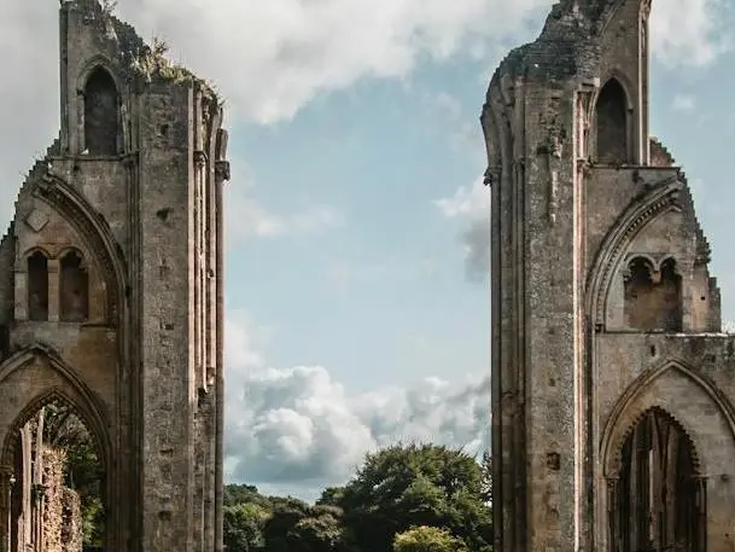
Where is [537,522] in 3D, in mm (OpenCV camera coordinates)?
(3527, 5103, 32701)

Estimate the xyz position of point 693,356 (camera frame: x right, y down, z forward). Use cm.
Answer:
(706, 175, 3424)

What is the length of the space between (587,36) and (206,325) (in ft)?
34.1

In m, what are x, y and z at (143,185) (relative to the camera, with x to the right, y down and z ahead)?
(-4.75, -1.91, 33.41)

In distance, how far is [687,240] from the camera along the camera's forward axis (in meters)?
34.9

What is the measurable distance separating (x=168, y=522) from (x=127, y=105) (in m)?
8.99

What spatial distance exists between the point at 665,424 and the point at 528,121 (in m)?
11.4

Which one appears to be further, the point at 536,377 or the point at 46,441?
the point at 46,441

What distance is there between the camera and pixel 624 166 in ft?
114

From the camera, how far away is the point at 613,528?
46.4 metres

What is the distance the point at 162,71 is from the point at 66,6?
336 centimetres

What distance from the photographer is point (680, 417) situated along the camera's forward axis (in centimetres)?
3419

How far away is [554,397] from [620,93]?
300 inches

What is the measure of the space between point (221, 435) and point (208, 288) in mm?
3304

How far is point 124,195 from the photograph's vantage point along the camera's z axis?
1343 inches

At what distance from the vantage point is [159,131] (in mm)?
33553

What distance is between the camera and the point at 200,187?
34.0m

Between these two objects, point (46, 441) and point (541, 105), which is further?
point (46, 441)

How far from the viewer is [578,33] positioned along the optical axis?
34519 mm

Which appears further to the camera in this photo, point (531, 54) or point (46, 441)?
point (46, 441)

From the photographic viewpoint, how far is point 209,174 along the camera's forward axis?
34.5m
